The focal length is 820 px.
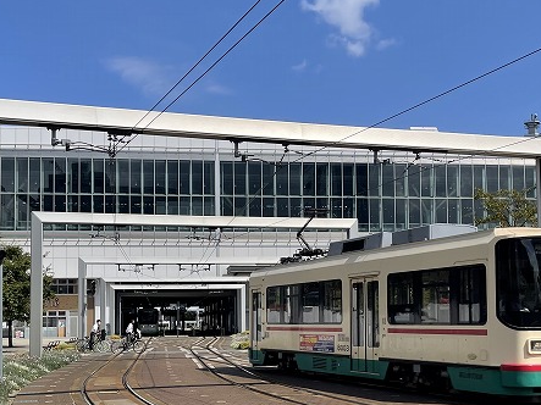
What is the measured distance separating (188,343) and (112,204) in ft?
47.1

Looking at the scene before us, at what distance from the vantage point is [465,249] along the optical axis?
1571cm

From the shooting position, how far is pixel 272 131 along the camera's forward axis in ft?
67.0

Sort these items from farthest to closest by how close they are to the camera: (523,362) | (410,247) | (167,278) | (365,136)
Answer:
(167,278) → (365,136) → (410,247) → (523,362)

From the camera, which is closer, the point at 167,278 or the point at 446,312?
the point at 446,312

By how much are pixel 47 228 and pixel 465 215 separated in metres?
35.9

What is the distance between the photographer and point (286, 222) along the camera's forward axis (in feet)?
116

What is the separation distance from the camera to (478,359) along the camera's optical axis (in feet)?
49.5

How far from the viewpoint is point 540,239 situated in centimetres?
1522

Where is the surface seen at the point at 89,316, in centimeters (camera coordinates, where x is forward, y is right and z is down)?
(7357, -1647, 1040)

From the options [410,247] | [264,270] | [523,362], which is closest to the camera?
[523,362]

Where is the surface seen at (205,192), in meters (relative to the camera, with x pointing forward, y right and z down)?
(70.29, -5.56, -0.87)

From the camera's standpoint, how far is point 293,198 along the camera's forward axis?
230 ft

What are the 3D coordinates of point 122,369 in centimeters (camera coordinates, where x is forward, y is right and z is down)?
(2950, -542, 611)

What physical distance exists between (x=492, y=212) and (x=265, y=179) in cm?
4050

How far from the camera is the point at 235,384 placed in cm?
2164

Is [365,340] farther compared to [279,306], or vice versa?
[279,306]

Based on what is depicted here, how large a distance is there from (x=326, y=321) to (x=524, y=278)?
7.16 meters

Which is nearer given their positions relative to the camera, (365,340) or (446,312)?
(446,312)

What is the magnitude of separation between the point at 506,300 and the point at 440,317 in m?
1.80

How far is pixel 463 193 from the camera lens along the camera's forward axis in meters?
71.4

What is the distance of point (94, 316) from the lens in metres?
69.7

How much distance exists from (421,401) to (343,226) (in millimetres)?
18872
